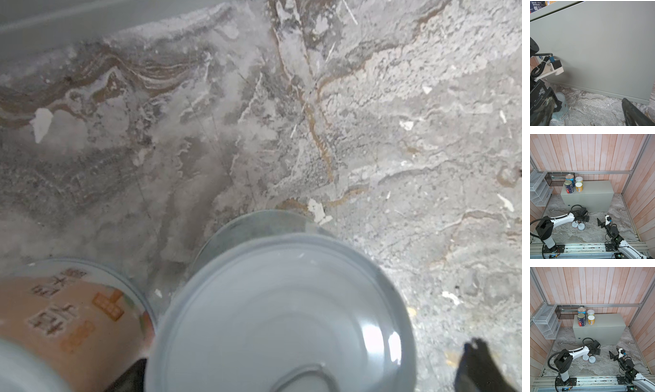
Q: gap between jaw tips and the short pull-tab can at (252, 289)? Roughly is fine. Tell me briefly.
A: From the end effector fingertips to the short pull-tab can at (252, 289) it is 29 millimeters.
